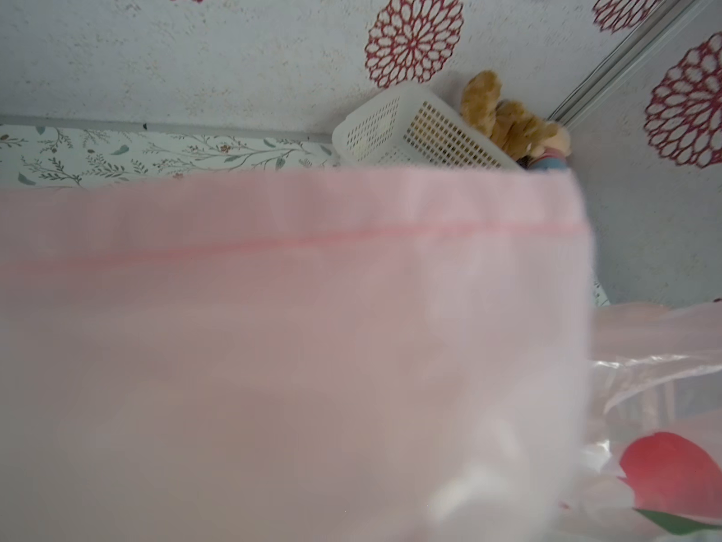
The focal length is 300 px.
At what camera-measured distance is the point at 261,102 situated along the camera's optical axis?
1.686 feet

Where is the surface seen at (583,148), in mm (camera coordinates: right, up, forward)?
(533, 276, 745)

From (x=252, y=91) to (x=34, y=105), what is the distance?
0.993ft

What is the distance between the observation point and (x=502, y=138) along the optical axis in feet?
2.032

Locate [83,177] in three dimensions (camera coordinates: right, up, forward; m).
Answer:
(-0.395, 0.125, 0.412)

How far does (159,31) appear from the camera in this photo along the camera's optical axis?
1.262 feet

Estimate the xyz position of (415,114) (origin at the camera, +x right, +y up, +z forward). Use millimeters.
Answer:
(104, 283, 588)

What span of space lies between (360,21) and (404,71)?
12.4 cm

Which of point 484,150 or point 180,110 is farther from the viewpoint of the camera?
point 484,150

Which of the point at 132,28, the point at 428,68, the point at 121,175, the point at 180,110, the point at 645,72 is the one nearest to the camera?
the point at 132,28

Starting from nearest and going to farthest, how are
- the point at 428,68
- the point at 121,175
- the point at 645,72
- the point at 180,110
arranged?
the point at 121,175
the point at 180,110
the point at 428,68
the point at 645,72

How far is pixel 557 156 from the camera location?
0.701 m

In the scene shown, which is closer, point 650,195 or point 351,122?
point 351,122

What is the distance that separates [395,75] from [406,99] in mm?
43

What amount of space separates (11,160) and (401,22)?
590 mm

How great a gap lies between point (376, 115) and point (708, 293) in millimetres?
675

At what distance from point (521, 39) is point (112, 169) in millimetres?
713

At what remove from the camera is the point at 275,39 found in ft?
1.427

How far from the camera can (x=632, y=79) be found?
0.646 metres

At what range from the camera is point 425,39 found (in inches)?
19.84

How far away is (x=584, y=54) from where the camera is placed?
627 mm

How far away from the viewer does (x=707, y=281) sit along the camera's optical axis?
22.80 inches

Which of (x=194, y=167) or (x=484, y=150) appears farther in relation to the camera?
(x=484, y=150)
